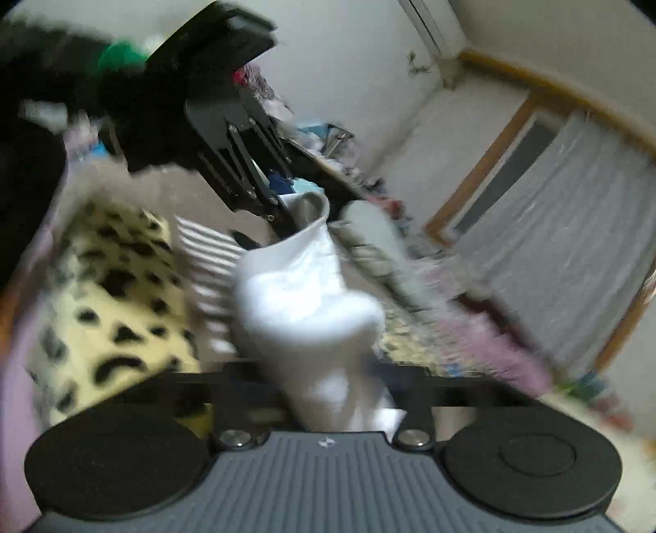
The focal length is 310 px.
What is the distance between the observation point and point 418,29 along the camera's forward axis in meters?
1.734

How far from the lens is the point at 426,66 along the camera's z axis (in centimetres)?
203.1

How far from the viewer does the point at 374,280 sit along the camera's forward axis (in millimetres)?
970

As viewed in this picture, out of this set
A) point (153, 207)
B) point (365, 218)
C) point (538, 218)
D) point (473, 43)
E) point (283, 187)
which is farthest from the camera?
point (473, 43)

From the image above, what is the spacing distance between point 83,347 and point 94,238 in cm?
13.0

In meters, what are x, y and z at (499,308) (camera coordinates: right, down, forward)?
(1.032, 0.181, 1.592)

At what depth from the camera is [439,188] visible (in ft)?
6.937

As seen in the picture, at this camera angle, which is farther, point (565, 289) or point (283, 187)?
point (565, 289)

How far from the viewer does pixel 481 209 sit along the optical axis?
1.901 meters

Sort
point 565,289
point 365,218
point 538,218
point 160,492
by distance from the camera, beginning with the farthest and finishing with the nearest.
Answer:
point 538,218
point 565,289
point 365,218
point 160,492

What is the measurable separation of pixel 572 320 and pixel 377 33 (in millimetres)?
2273

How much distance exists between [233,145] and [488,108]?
102.12 inches

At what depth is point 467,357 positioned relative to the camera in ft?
3.328

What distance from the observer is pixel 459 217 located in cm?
200.9

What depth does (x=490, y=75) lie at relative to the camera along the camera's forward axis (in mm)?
1979

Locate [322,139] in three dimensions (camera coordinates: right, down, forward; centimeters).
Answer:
(-2.0, -89.3, 183.2)

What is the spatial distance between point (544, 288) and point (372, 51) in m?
1.964

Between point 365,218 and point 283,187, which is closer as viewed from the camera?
point 283,187

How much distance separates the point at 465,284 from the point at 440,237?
59.8 cm

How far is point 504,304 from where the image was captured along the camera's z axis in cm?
158.0

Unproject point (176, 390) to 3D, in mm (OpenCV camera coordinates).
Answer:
(-41, 31, 73)

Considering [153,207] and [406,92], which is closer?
[153,207]

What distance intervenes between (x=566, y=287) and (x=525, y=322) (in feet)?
1.079
